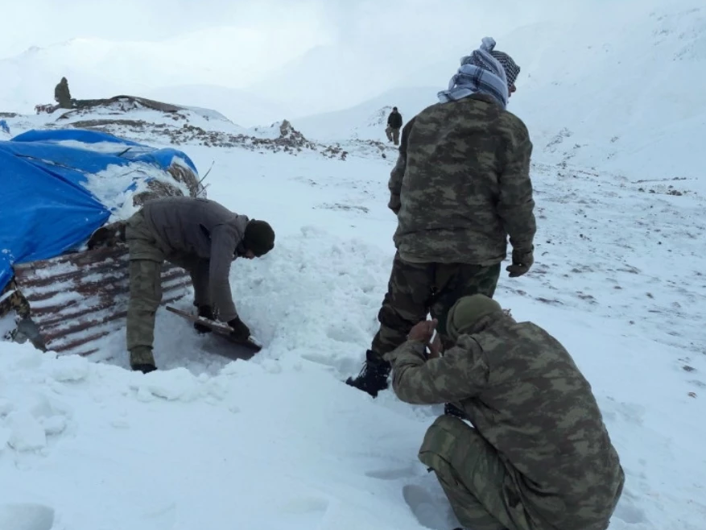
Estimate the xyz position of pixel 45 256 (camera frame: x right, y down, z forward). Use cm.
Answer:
(-207, -6, 360)

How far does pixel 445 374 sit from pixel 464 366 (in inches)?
3.4

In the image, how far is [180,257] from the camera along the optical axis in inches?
152

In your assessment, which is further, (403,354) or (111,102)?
(111,102)

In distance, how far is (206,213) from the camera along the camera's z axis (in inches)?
139

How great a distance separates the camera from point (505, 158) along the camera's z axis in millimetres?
2476

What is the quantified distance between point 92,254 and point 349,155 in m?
10.7

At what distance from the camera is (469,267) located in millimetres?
2686

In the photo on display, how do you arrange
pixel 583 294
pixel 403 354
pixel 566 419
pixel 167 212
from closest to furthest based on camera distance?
pixel 566 419
pixel 403 354
pixel 167 212
pixel 583 294

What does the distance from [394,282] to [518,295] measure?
2.75 m

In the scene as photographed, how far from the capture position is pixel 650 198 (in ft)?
36.6

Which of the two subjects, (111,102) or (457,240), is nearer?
(457,240)

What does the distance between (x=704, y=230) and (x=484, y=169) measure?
792 centimetres

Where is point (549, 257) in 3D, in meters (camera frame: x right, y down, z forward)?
(2.39, -0.09, 6.95)

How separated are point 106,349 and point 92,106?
16316mm

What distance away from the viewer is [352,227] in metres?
6.71

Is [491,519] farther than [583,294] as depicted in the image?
No

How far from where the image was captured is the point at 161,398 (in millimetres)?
2429

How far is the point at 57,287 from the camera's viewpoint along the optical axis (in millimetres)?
3559

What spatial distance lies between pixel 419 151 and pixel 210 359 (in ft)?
7.47

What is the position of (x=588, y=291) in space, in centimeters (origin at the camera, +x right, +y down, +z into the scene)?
(237, 27, 577)

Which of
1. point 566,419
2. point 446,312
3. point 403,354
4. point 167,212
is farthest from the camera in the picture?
point 167,212

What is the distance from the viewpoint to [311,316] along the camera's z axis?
3.81 meters
